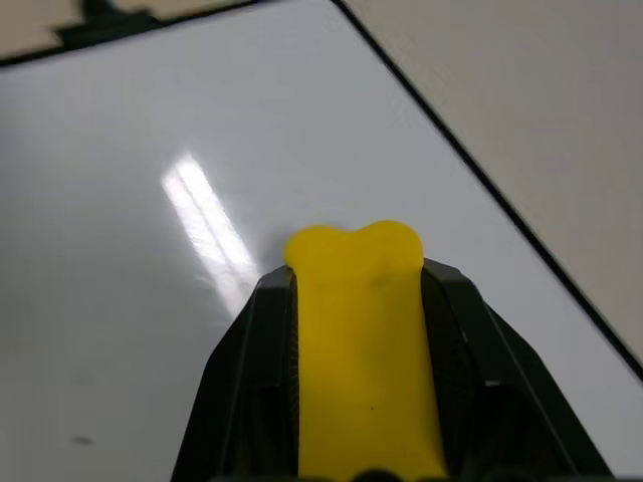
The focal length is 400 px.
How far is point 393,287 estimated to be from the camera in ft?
0.29

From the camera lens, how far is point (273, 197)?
0.422 ft

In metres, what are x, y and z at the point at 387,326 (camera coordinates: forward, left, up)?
(0.084, -0.015, -0.018)

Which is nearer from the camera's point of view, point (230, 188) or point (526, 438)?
point (526, 438)

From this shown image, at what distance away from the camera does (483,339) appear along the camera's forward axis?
65 mm

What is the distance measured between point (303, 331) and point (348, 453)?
25 mm

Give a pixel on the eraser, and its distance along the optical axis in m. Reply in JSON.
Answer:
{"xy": [360, 332], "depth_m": 0.083}

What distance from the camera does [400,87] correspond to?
0.485ft

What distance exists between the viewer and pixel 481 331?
6.7cm

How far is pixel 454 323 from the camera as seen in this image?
0.07 metres

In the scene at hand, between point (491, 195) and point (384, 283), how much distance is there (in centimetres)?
6.7

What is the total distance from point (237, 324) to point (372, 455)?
0.112 ft

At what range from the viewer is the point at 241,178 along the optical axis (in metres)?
0.13

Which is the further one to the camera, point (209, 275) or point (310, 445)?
point (209, 275)

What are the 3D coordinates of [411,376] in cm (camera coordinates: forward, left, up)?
(7.8, -1.9, -2.7)

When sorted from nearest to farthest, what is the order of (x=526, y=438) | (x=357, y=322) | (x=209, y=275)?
(x=526, y=438) → (x=357, y=322) → (x=209, y=275)

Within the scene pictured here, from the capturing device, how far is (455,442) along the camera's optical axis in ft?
0.21
